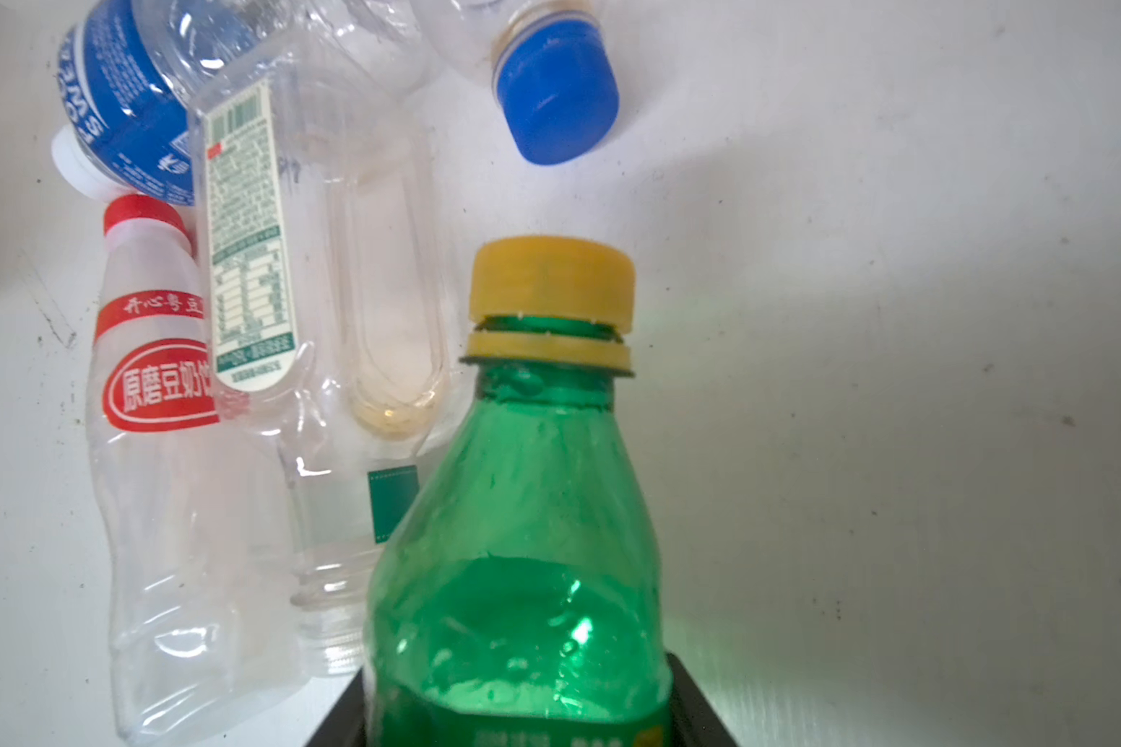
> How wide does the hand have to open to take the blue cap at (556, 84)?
3.0 cm.
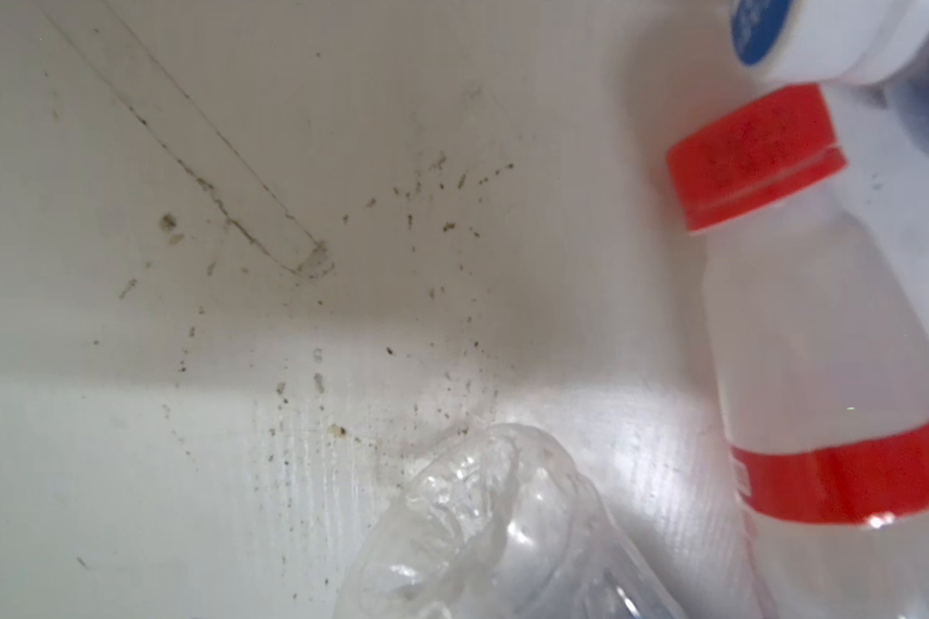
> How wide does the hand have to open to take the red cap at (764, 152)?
1.7 cm.
